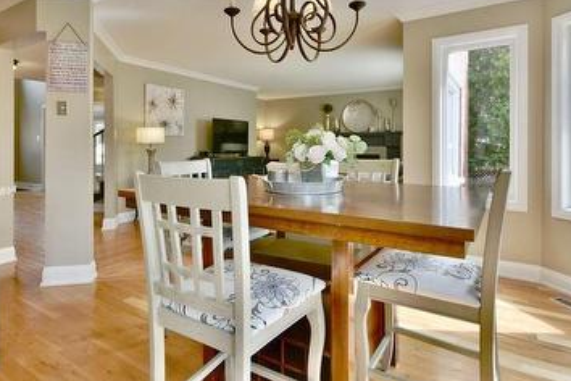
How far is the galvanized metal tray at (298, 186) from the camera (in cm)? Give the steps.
Opposite edges: (265, 187), (342, 187)
True size ≈ 32.2 cm
Size in the image = 342 − 265 = 77 px
Focal length ≈ 380 px
Distance from the camera = focal length × true size ÷ size in the image = 380 × 32.2 ÷ 77 = 158.9 cm
